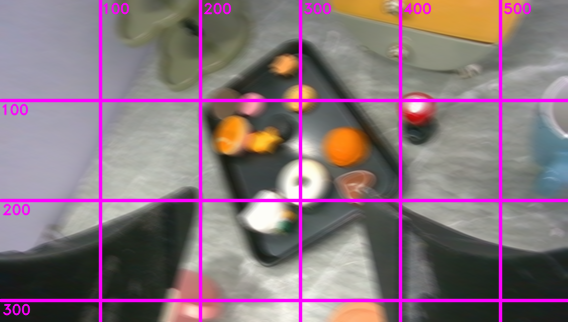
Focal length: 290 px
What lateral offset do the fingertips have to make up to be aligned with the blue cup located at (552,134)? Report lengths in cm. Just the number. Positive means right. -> 23.9
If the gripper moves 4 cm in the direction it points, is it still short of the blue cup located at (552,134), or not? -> yes
